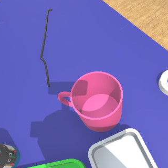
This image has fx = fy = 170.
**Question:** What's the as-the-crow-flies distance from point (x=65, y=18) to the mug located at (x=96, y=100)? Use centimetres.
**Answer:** Roughly 28.5cm

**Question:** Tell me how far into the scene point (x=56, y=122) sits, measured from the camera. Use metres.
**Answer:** Roughly 0.386m

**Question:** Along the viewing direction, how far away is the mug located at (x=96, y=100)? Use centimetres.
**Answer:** Roughly 38.9cm

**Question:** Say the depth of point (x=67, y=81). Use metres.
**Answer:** Roughly 0.432m

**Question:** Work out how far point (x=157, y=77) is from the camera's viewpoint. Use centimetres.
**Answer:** Roughly 39.3cm

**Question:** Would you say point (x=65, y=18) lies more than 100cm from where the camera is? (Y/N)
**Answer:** N

